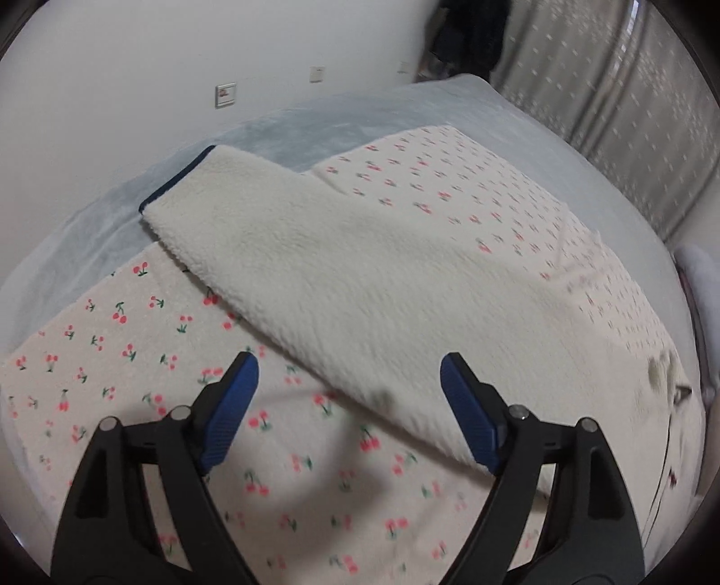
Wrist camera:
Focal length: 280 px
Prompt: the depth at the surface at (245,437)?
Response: 13.4 cm.

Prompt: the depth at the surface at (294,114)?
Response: 34.9 cm.

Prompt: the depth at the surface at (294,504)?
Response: 11.7 cm.

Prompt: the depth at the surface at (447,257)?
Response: 23.4 cm.

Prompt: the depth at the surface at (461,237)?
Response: 26.0 cm.

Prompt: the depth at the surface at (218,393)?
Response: 8.0 cm.

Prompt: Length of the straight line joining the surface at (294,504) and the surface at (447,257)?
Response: 22.1 cm.

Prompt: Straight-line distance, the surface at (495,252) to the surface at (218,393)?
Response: 27.6 cm.

